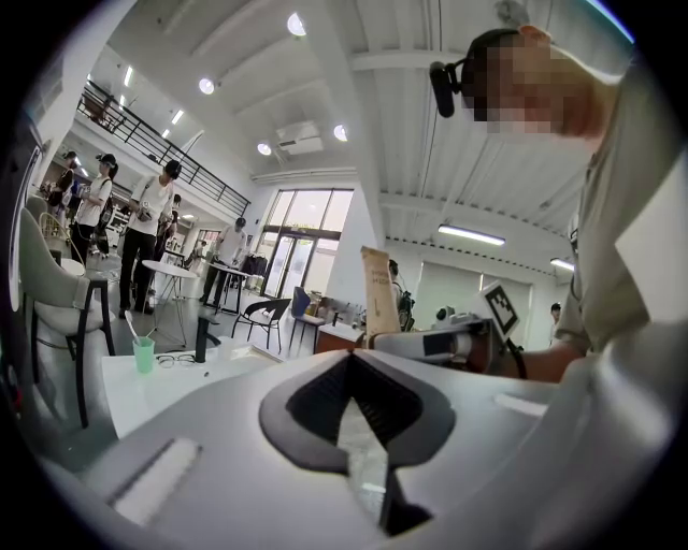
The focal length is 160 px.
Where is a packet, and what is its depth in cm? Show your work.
Location: (380, 297)
Opposite edges: (366, 297), (395, 295)
Span in the image = sqrt((395 - 366)^2 + (297 - 295)^2) = 29 px
Real span ≈ 3.6 cm
Depth = focal length * real span / span in the image = 160 * 3.6 / 29 = 19.9 cm
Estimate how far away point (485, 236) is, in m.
2.155
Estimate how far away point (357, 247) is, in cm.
422.9
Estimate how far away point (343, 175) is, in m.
4.596
